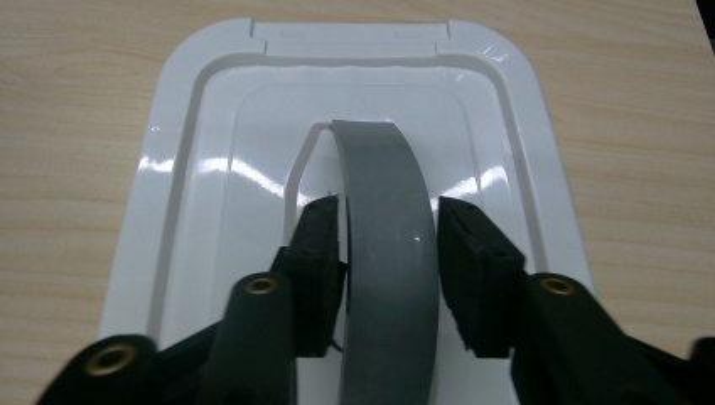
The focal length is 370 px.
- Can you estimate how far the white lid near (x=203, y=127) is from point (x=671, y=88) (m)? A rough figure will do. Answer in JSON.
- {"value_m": 0.22}
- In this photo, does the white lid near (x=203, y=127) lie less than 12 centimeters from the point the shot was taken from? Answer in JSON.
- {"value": false}
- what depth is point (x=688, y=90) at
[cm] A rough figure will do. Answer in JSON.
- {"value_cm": 18}
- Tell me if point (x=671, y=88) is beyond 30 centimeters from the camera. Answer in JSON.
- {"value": false}
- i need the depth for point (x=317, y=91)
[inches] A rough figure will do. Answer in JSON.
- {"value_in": 6}
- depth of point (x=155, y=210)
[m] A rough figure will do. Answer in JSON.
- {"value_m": 0.14}
